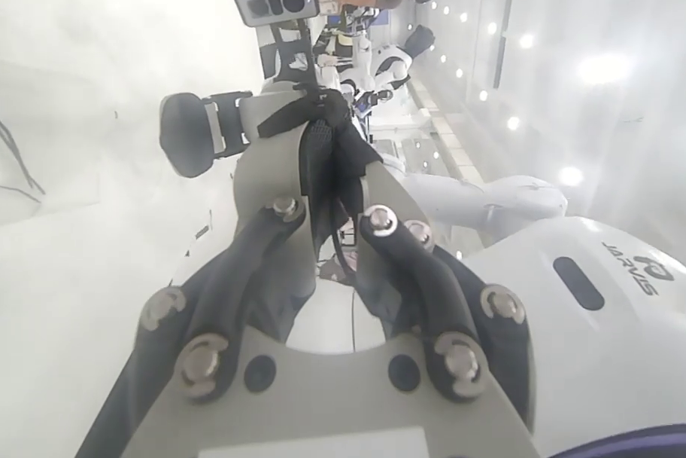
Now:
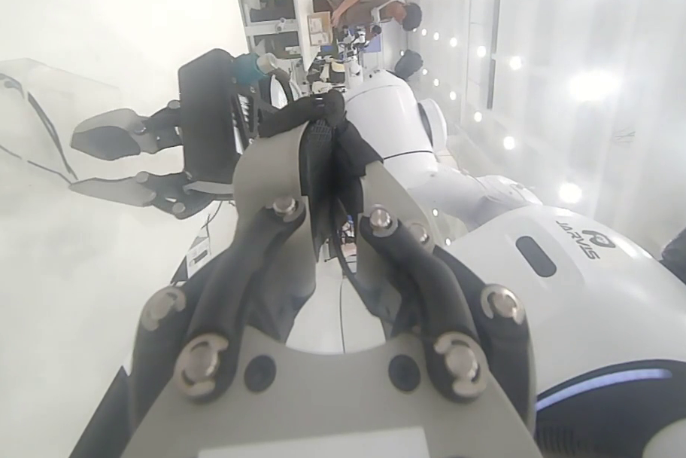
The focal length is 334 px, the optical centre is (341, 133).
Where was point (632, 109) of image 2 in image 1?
[644, 96]
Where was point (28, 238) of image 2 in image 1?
out of view
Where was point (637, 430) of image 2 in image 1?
out of view
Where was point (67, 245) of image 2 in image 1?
[32, 276]
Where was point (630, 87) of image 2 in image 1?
[644, 73]
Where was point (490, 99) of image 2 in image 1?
[497, 78]
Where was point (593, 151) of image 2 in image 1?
[599, 136]
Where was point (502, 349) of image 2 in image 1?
on the gripper
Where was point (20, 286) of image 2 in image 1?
out of view
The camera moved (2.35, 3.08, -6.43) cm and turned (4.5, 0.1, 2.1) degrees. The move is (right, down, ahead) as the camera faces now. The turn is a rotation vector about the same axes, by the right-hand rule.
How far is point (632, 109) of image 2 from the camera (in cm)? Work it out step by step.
Same point in image 1: (644, 96)
Lens distortion: small
Without the rotation = (644, 96) rotated by (-4.5, -0.1, -2.1) degrees = (640, 111)
Shift in x = 640 - 632 = 8 px, too small to triangulate
Estimated depth ≈ 361.2 cm
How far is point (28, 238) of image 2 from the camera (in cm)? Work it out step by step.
Same point in image 1: out of view, so can't triangulate
Estimated depth ≈ 26.5 cm
